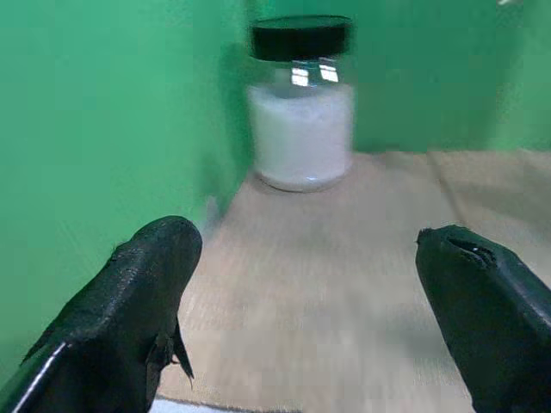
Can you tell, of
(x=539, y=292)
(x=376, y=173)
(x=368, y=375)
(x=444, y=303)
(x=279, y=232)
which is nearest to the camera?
(x=539, y=292)

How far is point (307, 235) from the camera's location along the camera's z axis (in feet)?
1.055

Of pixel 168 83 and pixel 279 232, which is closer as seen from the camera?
pixel 168 83

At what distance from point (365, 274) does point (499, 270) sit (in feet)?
0.703

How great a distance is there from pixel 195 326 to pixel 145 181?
105 mm

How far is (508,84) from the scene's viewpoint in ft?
1.241

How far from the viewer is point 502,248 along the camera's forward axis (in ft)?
0.247

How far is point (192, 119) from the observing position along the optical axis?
0.908 feet

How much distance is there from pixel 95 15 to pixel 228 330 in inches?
7.94

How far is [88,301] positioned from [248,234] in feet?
0.866

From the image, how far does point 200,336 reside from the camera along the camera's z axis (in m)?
0.237

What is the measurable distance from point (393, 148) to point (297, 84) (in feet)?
0.592

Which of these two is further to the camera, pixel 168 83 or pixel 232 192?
pixel 232 192

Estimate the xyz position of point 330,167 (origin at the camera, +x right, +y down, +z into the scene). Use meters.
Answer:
(0.055, -0.041, 0.366)

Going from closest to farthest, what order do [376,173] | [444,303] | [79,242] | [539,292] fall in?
[539,292] < [444,303] < [79,242] < [376,173]

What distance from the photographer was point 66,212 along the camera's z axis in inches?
6.61

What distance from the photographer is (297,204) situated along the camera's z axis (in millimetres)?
362

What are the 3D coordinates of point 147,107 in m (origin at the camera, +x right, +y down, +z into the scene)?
(-0.082, -0.063, 0.222)

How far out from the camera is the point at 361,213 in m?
0.344

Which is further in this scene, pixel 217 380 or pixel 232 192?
pixel 232 192

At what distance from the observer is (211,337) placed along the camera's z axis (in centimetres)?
23.6

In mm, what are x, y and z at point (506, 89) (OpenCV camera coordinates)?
(251, -129, 381)

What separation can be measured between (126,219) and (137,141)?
0.159 feet
